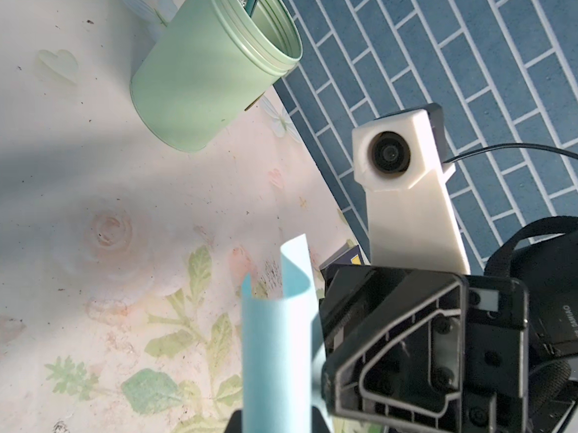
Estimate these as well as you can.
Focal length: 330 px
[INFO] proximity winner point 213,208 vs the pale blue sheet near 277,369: the pale blue sheet near 277,369
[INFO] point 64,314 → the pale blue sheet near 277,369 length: 23 cm
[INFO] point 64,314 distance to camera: 23 cm
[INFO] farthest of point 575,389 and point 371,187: point 575,389
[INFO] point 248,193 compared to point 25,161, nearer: point 25,161
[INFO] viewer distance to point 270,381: 6 cm
